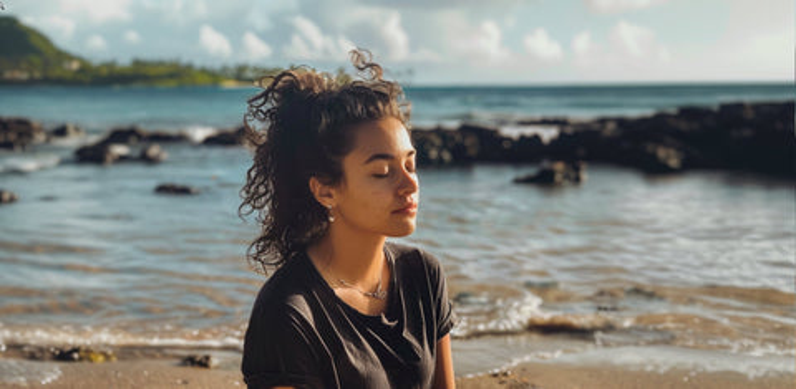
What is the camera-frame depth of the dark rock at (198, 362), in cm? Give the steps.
Edge pixels: (180, 362), (215, 362)
True span across the line of sight ≈ 22.5 cm
Span in the image = 215 − 180 = 35 px
Focal length ≈ 720 px
Depth = focal length × true span ÷ span in the image = 720 × 22.5 ÷ 35 = 462.9 cm
